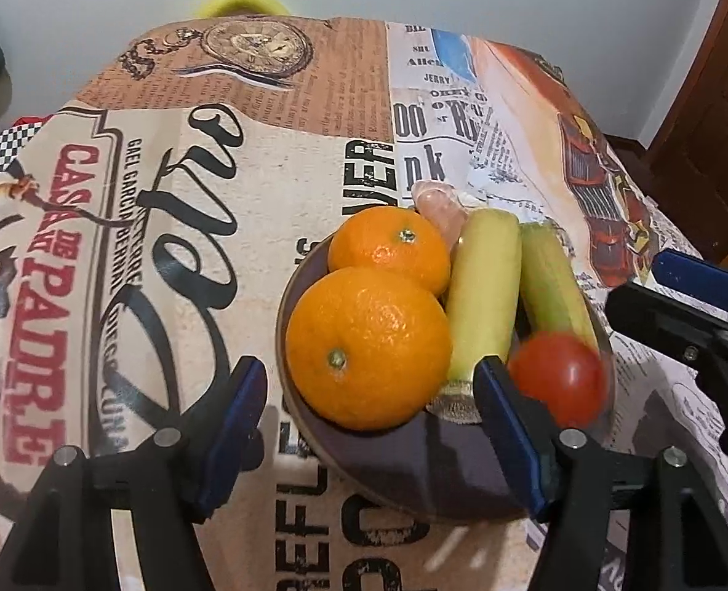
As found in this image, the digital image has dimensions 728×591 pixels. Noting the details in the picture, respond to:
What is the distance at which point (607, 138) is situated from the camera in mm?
1614

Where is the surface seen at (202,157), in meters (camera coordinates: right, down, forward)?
(-0.115, -0.096, 0.239)

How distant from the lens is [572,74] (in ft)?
4.133

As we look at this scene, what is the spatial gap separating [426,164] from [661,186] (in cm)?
204.7

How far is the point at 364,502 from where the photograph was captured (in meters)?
0.155

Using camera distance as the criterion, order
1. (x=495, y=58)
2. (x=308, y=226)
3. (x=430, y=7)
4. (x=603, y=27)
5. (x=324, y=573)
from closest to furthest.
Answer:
(x=324, y=573)
(x=308, y=226)
(x=495, y=58)
(x=430, y=7)
(x=603, y=27)

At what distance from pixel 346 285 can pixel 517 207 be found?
204 millimetres

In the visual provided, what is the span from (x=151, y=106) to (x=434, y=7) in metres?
1.127

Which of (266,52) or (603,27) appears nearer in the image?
(266,52)

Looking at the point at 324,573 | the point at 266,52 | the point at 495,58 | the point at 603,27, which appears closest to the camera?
the point at 324,573

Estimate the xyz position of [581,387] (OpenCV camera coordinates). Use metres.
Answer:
(0.090, 0.040, 0.136)

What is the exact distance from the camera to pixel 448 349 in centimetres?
14.7

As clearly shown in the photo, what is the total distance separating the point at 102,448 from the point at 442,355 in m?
0.169

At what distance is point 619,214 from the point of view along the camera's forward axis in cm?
30.5

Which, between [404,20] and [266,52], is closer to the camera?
[266,52]

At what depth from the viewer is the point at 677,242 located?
29.2 centimetres

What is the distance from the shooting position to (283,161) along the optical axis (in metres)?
0.274

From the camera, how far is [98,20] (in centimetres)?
70.3

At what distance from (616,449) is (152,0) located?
135.1 centimetres

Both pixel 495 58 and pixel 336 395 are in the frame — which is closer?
pixel 336 395

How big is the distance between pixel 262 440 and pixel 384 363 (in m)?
0.075

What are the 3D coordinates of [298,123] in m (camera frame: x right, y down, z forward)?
(-0.058, -0.149, 0.302)

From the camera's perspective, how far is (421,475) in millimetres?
155
